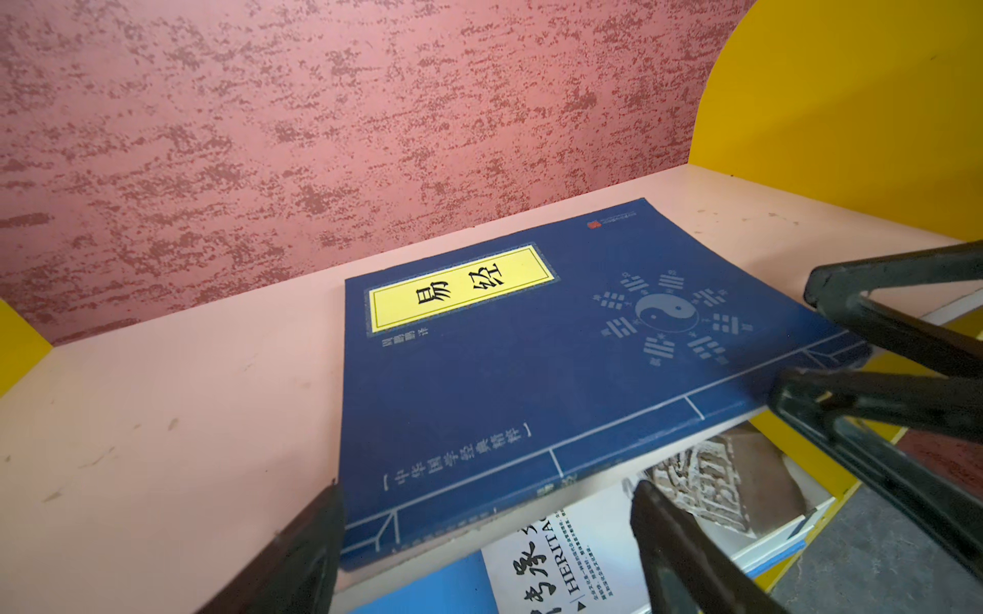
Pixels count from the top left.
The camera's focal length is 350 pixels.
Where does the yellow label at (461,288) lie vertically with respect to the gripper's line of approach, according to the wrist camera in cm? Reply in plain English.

Approximately 1.6 centimeters up.

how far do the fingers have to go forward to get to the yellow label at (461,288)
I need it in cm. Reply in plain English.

9.8 centimeters along the approach axis.

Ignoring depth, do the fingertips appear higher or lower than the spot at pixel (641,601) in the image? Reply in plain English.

In the image, the fingertips appear higher than the spot at pixel (641,601).

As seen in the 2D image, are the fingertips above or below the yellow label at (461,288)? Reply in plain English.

In the 2D image, the fingertips are below the yellow label at (461,288).

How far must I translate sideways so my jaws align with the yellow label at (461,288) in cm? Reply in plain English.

It's 1.3 centimeters to the left.

